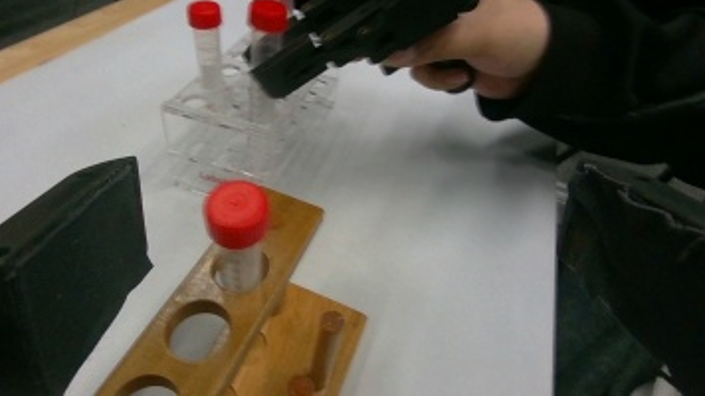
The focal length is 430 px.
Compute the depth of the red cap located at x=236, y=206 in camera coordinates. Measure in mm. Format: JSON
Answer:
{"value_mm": 136}
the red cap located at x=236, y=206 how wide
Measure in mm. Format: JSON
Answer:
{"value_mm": 20}
